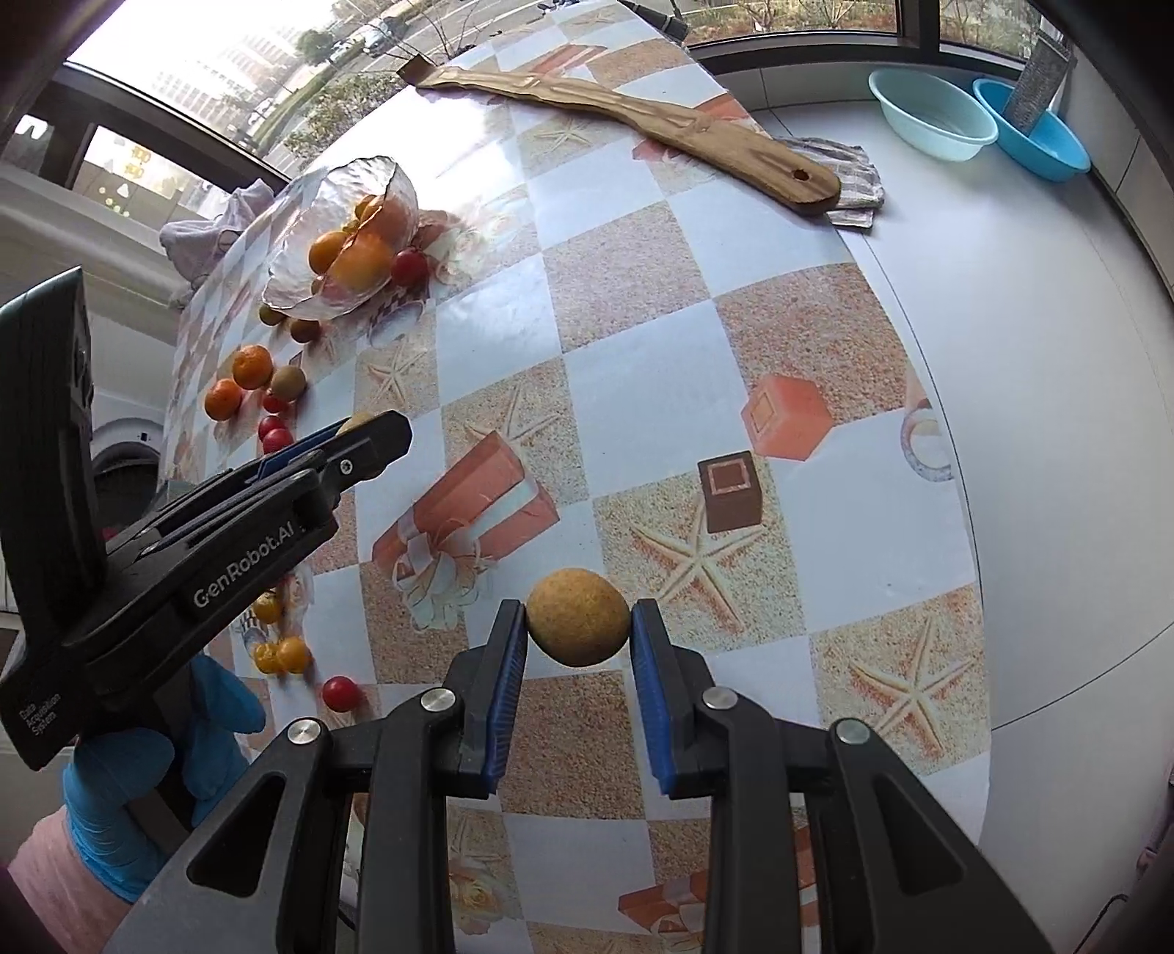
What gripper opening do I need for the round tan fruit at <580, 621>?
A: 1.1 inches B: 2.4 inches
A
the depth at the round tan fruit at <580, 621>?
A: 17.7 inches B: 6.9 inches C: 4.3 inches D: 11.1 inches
C
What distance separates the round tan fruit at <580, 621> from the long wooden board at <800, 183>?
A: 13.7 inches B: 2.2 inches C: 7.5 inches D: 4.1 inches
C
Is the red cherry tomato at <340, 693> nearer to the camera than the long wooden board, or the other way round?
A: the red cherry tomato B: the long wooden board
B
